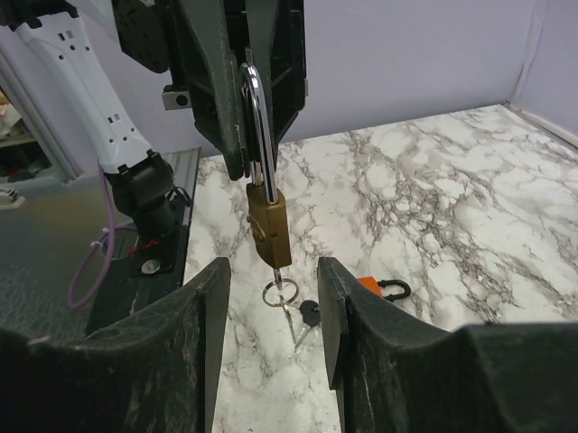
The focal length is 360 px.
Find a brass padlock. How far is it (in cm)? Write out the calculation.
Location: (267, 218)
Endpoints: (264, 187), (272, 267)
Apparent span = √((272 − 264)² + (267 − 187)²) = 80 px
Actual span ≈ 3.2 cm
Distance from the camera = focal length × actual span ÷ apparent span = 360 × 3.2 ÷ 80 = 14.4 cm
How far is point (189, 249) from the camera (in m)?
0.574
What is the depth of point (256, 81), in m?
0.123
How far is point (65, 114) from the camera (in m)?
0.734
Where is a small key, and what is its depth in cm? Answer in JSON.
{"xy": [310, 311], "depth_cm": 44.5}
